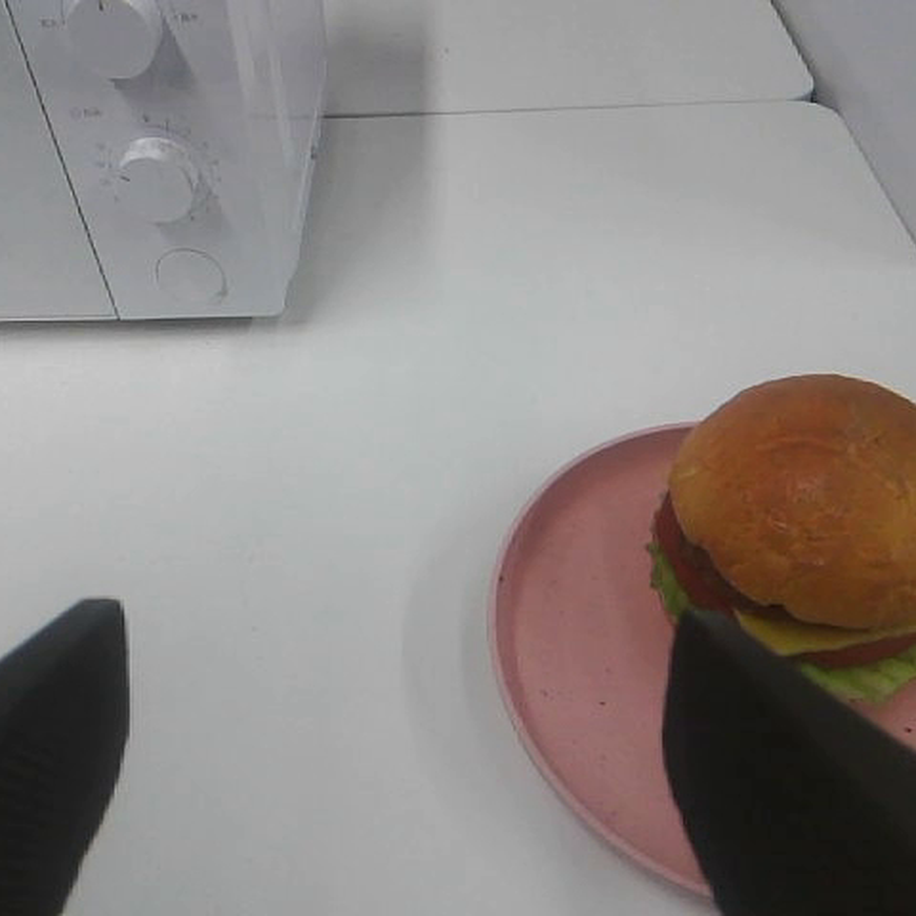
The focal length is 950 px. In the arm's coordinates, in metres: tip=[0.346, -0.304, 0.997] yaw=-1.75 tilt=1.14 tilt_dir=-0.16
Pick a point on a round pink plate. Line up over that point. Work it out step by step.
Round pink plate: at (577, 659)
Where the gripper would land: below the picture
Error right in the picture ≈ 0.063 m
Error up in the picture ≈ 0.136 m
Picture right, in the arm's axes = (cos(yaw), sin(yaw)) = (cos(-1.75), sin(-1.75)) = (-0.178, -0.984)
Picture up, in the arm's axes = (-sin(yaw), cos(yaw)) = (0.984, -0.178)
Move = error right × picture right + error up × picture up = 0.063 × (-0.178, -0.984) + 0.136 × (0.984, -0.178) = (0.123, -0.086) m
New position = tip + move = (0.346, -0.304) + (0.123, -0.086) = (0.469, -0.390) m
Distance to move = √(0.123² + (-0.086)²) = 0.150 m
Lined up before moving (within 0.02 m)? 0.150 ≥ 0.02, so no
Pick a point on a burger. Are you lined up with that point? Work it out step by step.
Burger: at (825, 525)
Where the gripper would land: below the picture
Error right in the picture ≈ 0.136 m
Error up in the picture ≈ 0.134 m
Picture right, in the arm's axes = (cos(yaw), sin(yaw)) = (cos(-1.75), sin(-1.75)) = (-0.178, -0.984)
Picture up, in the arm's axes = (-sin(yaw), cos(yaw)) = (0.984, -0.178)
Move = error right × picture right + error up × picture up = 0.136 × (-0.178, -0.984) + 0.134 × (0.984, -0.178) = (0.108, -0.158) m
New position = tip + move = (0.346, -0.304) + (0.108, -0.158) = (0.454, -0.462) m
Distance to move = √(0.108² + (-0.158)²) = 0.191 m
Lined up (within 0.02 m)? 0.191 ≥ 0.02, so no
